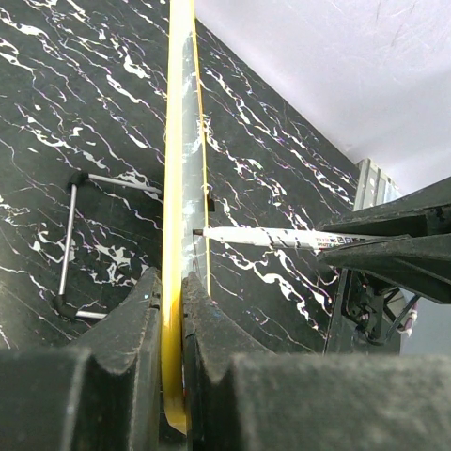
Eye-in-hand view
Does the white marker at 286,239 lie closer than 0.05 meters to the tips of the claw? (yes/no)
no

